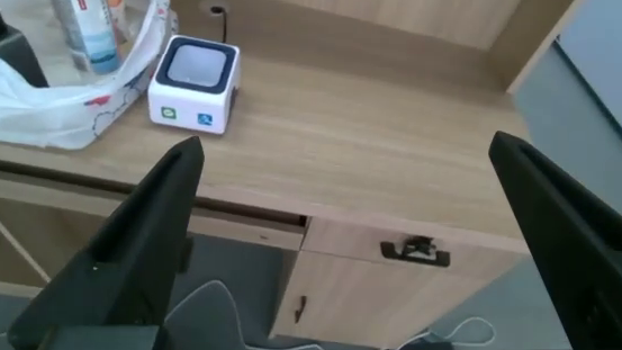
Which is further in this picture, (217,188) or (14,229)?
(14,229)

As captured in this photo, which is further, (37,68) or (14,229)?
(14,229)

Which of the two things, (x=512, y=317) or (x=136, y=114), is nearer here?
(x=136, y=114)

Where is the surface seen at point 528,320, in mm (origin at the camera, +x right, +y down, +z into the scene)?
(758, 506, 1281)

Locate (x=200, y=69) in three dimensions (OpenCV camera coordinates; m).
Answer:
(-0.146, -0.141, 0.485)

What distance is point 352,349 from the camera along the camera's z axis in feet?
3.642

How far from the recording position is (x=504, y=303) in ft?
4.263

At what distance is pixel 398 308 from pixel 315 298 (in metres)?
0.182

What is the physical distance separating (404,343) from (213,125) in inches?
33.95

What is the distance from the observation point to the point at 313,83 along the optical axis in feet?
1.915

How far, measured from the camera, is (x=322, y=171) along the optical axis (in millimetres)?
490

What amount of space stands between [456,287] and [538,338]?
839 mm

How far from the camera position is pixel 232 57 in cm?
50.1

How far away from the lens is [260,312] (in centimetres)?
112.8

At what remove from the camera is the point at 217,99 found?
463 mm

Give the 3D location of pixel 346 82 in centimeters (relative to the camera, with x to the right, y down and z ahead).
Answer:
(5.9, -15.3, 60.2)

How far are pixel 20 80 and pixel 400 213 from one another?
1.495ft

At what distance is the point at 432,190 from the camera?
50.3 cm

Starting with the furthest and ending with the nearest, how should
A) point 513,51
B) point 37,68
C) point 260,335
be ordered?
point 260,335
point 513,51
point 37,68

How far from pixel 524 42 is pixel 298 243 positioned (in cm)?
57.9

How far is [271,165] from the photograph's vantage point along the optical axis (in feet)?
1.590

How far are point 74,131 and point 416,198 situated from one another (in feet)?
1.423

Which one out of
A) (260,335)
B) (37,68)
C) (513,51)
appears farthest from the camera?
(260,335)
